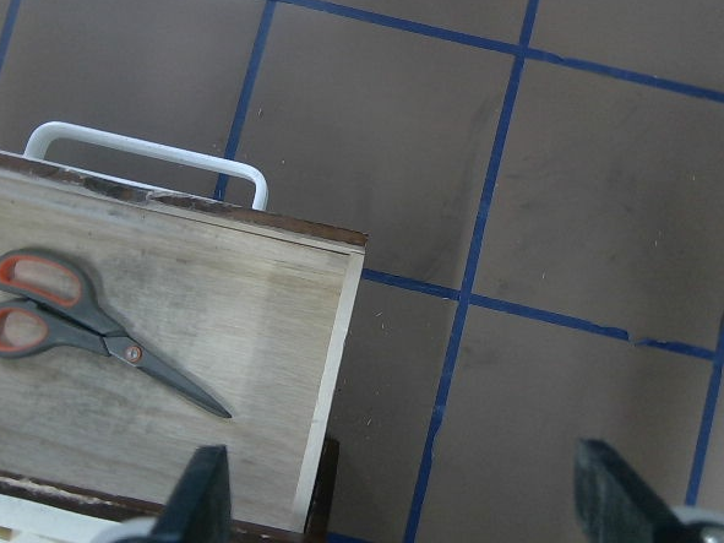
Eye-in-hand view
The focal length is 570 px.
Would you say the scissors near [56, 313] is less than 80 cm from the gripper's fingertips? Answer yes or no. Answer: yes
